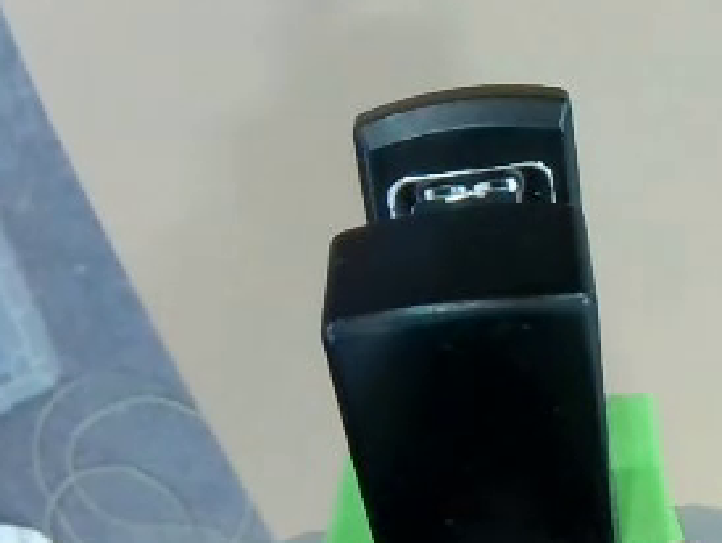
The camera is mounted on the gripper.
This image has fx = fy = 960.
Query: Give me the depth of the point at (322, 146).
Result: 36.0 centimeters.
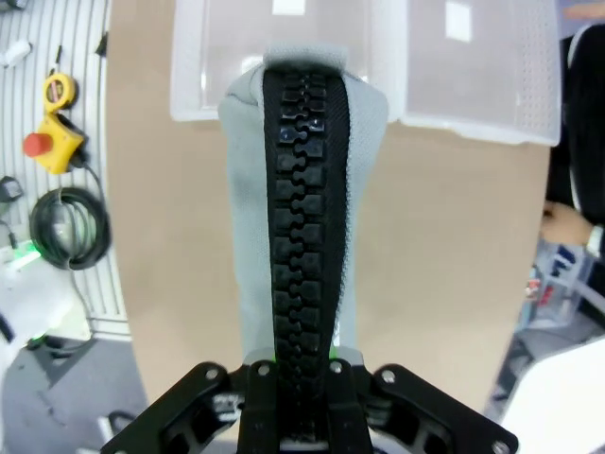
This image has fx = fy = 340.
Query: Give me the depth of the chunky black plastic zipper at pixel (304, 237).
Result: 9.3 centimeters.
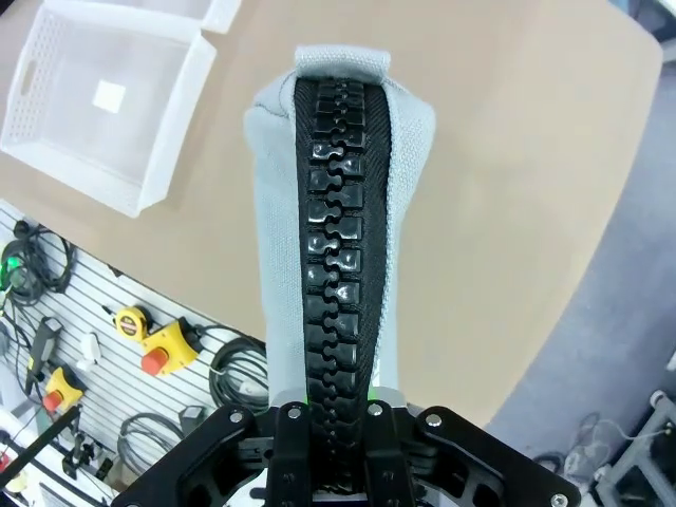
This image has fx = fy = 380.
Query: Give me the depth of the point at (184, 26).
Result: 31.9 centimeters.
